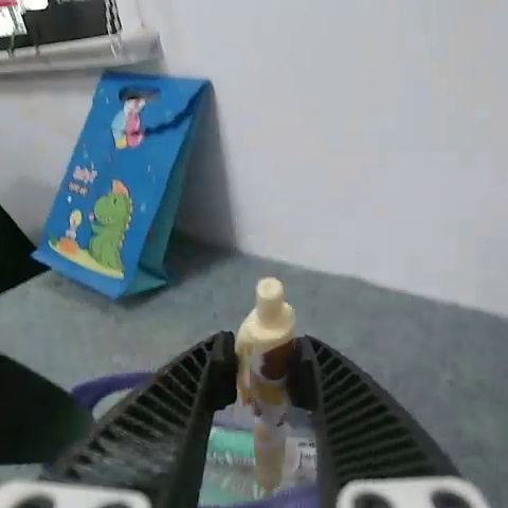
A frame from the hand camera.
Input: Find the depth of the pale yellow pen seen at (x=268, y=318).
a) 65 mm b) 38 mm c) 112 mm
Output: c
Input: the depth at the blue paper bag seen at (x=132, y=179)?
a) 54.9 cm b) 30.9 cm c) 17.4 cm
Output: a
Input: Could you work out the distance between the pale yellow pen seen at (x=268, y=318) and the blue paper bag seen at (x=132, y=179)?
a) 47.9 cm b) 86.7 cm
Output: a
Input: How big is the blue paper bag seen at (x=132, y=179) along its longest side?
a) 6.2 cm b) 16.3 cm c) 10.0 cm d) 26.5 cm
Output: d
